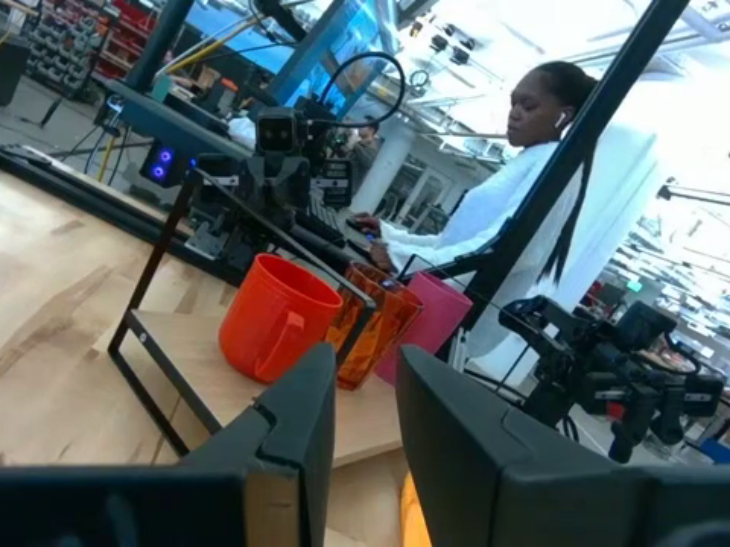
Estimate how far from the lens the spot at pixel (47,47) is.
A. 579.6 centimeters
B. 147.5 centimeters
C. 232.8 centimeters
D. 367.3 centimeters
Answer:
D
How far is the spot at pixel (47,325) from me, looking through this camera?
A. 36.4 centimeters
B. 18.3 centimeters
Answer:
A
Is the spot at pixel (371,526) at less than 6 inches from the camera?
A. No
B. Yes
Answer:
A
